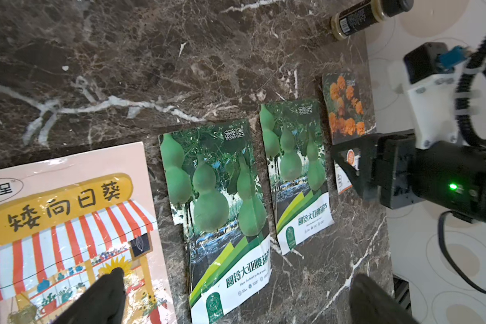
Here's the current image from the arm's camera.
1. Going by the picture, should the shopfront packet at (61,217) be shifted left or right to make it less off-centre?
right
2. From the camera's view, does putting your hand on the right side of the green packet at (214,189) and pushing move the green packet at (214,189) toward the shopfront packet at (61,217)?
yes
